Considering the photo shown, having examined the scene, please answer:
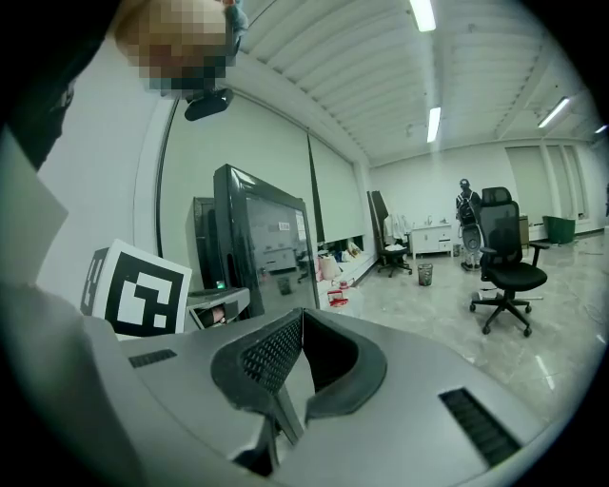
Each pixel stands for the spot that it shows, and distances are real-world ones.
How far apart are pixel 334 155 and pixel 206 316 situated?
3.16 metres

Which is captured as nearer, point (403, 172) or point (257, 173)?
point (257, 173)

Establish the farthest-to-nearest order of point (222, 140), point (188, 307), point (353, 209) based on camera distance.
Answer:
point (353, 209) → point (222, 140) → point (188, 307)

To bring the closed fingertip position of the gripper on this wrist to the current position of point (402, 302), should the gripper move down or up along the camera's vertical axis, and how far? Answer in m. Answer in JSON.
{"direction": "down", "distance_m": 0.693}

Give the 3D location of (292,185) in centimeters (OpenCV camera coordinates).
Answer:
(-15.3, -66.7, 167.1)

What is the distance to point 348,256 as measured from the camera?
8.250 feet

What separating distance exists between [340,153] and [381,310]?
304.8 cm

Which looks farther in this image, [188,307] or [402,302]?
[402,302]

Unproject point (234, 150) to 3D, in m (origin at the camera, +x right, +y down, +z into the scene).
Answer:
(-0.640, -0.818, 1.100)

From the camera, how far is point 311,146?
205.5 centimetres

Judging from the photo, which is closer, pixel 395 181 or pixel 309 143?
pixel 309 143

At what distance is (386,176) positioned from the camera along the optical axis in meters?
3.65

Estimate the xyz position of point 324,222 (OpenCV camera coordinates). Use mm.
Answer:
(293, -282, 2112)

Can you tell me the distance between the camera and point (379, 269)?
273.3 centimetres

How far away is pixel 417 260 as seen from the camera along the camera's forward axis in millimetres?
2925

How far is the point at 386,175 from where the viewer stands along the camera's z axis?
3.65 m

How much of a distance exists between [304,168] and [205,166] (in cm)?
129.7

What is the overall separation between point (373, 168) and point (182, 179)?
460.3cm

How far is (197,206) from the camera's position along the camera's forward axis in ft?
1.07

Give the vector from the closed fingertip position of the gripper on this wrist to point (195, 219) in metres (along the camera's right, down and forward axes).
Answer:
(-0.279, -0.110, 0.214)

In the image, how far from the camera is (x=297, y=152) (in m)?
1.78

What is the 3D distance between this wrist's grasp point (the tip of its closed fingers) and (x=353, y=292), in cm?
111.8

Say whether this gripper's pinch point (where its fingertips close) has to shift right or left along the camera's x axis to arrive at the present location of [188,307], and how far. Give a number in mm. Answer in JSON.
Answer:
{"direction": "left", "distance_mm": 94}

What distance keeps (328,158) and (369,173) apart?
2104mm

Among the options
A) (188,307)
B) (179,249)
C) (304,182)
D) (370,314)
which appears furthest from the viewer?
(304,182)

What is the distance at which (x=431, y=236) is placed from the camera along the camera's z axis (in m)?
2.82

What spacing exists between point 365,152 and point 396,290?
3483 millimetres
